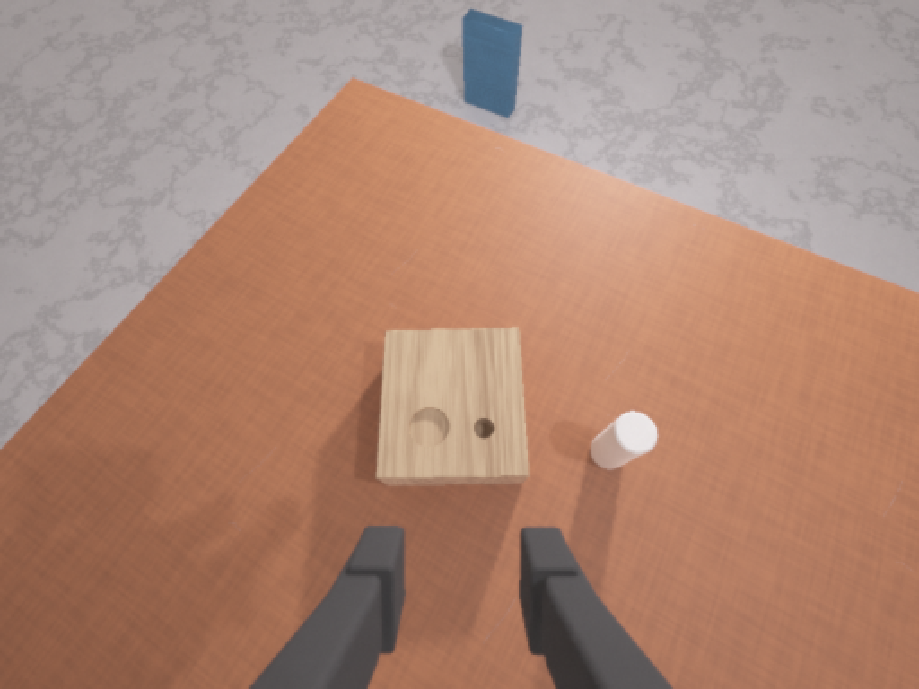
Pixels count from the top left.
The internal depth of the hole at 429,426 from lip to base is 4 millimeters.
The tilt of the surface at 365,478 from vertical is 90°.
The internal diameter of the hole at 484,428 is 14 millimeters.
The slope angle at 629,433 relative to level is 1°.
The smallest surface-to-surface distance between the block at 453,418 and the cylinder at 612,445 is 52 millimeters.
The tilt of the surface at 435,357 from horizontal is 0°.
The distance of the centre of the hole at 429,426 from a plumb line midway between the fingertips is 80 millimeters.
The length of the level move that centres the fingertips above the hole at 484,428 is 75 millimeters.
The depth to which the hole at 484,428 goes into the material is 15 millimeters.
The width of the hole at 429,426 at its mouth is 27 millimeters.
